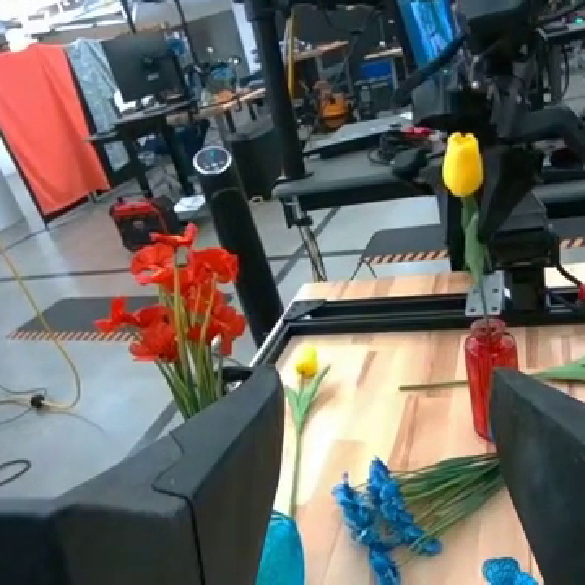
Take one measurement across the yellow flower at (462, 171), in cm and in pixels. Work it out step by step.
Actual span ≈ 4.6 cm
Opposite edges: (462, 134), (462, 197)
Span in pixels = 197 − 134 = 63 px
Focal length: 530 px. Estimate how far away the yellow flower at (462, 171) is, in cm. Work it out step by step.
Distance = focal length × actual span / span in pixels = 530 × 4.6 / 63 = 38.7 cm
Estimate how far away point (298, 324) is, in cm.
84.9
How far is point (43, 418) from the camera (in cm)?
236.2
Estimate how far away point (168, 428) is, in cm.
210.2
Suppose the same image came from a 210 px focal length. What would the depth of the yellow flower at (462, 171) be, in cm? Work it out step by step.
Distance = focal length × actual span / span in pixels = 210 × 4.6 / 63 = 15.3 cm
